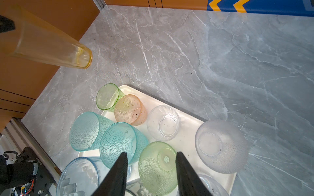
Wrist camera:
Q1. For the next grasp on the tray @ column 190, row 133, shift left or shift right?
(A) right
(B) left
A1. (A) right

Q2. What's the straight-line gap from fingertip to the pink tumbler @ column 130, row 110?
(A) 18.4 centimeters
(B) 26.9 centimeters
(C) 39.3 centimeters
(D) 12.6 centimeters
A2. (A) 18.4 centimeters

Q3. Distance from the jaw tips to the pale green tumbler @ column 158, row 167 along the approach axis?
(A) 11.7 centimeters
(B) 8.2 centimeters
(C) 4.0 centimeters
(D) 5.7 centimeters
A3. (D) 5.7 centimeters

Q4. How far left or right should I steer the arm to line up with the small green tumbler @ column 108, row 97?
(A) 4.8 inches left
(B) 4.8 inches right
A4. (A) 4.8 inches left

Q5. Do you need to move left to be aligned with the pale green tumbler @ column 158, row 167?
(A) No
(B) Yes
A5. (A) No

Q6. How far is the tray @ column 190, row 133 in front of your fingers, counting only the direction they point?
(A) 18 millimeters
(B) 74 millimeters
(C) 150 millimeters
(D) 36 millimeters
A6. (C) 150 millimeters

